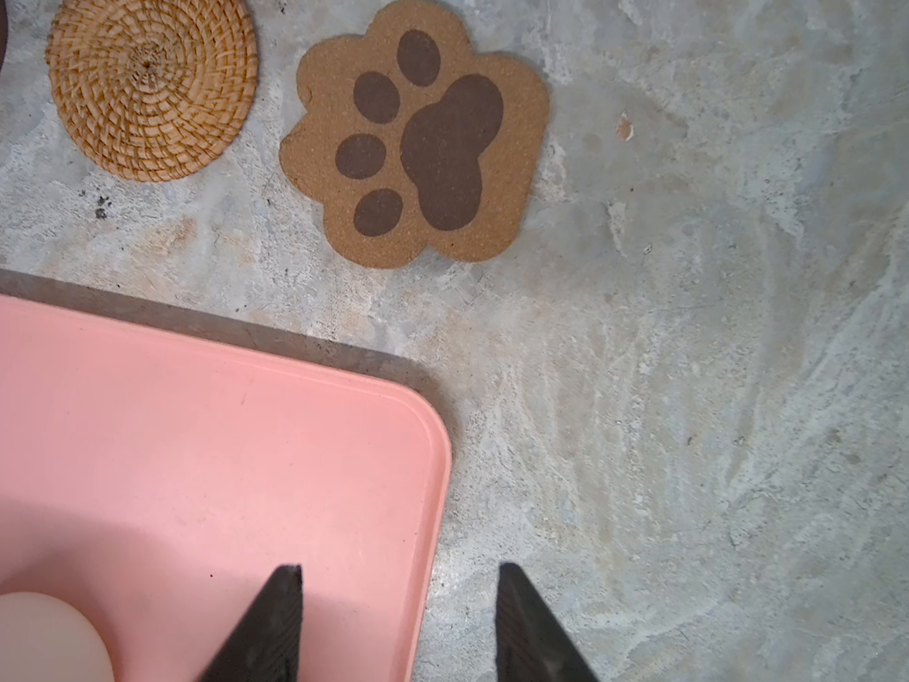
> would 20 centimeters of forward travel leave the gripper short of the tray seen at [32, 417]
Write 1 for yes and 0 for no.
0
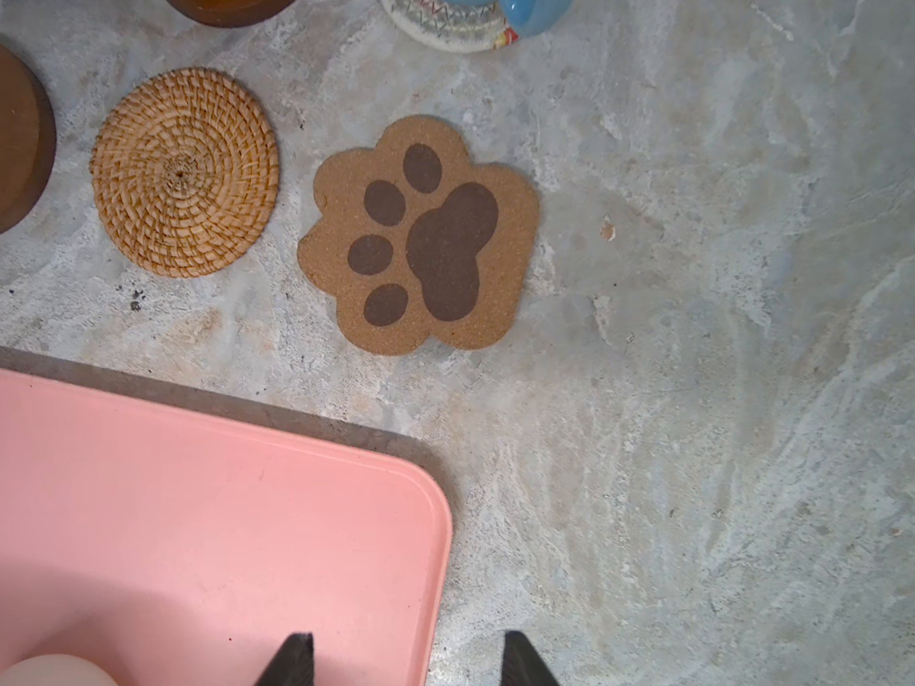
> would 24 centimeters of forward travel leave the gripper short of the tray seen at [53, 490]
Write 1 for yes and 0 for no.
0
